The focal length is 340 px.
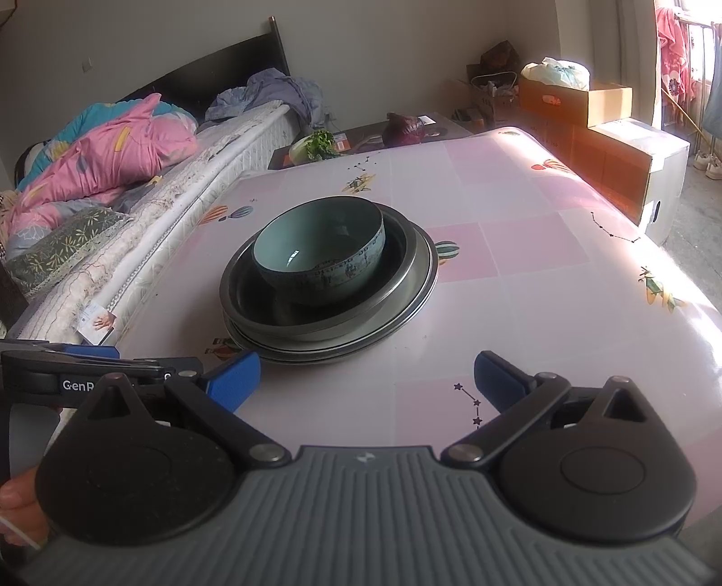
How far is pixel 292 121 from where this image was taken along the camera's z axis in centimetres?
162.0

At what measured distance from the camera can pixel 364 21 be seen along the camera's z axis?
1.486m

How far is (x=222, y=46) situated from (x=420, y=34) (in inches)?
45.47

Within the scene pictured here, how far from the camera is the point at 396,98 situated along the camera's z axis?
1767 millimetres

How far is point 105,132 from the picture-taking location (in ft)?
2.269

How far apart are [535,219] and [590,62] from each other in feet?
4.646

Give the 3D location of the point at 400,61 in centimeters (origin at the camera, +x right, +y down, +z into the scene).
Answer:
(20.1, -121.6, 163.3)

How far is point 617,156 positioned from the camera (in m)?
0.719

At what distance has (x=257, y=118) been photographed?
1153 mm

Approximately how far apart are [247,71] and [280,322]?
191.2 centimetres

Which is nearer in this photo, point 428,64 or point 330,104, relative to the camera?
point 428,64

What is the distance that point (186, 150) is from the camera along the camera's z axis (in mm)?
866

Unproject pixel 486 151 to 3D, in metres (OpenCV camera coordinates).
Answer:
(0.209, -0.217, 0.533)

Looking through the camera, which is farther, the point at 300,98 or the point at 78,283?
the point at 300,98

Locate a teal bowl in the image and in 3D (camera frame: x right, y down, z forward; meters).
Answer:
(323, 248), at (-0.039, -0.026, 0.315)

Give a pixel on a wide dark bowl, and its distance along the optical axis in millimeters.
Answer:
[271,311], 280 millimeters

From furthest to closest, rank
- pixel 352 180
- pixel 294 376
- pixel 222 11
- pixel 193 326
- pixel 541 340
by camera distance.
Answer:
pixel 222 11 → pixel 352 180 → pixel 193 326 → pixel 294 376 → pixel 541 340

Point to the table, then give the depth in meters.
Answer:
[519,271], 0.295 meters

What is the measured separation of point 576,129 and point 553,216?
0.748 m

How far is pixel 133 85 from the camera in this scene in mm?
1606
